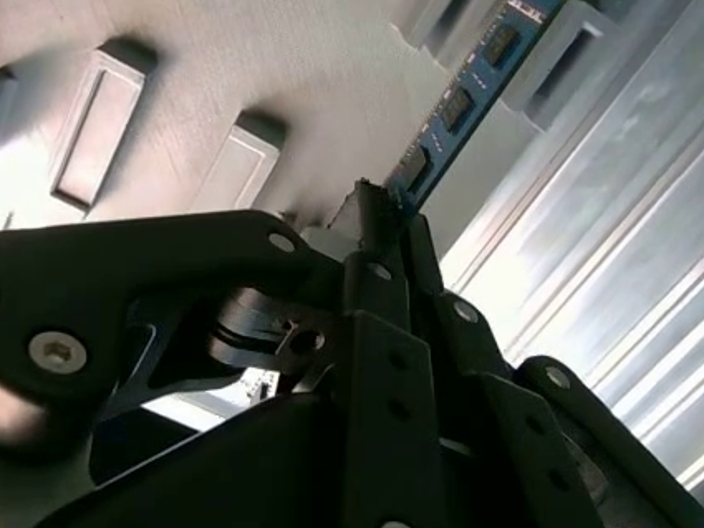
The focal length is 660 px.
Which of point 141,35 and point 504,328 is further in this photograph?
point 504,328

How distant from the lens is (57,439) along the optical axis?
0.07 m

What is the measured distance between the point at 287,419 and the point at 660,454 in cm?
27.4

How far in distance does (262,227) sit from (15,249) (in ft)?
0.15

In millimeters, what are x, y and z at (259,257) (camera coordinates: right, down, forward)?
(-16, -1, 111)

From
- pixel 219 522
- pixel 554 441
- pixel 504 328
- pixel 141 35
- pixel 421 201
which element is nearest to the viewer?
pixel 219 522

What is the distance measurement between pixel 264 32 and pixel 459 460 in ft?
0.52

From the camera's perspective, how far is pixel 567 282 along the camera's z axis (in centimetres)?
25.8

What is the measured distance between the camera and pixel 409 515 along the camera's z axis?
71mm

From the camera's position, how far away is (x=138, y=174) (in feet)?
0.75

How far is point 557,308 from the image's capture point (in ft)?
0.87

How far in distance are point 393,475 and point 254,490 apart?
1.6 cm

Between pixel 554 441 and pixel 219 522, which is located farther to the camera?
pixel 554 441

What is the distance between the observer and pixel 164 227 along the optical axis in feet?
0.35

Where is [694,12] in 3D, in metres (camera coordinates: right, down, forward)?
(0.108, -0.080, 0.210)

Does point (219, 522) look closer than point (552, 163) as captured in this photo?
Yes

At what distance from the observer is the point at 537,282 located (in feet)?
0.85

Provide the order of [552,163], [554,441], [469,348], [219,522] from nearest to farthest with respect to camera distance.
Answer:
[219,522]
[554,441]
[469,348]
[552,163]

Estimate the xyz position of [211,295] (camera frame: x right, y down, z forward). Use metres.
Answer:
(-0.023, 0.005, 0.107)

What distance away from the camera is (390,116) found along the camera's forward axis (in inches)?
8.69

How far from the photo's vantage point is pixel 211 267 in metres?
0.10

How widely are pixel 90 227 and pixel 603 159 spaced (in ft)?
0.62

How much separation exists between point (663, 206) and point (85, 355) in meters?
0.22
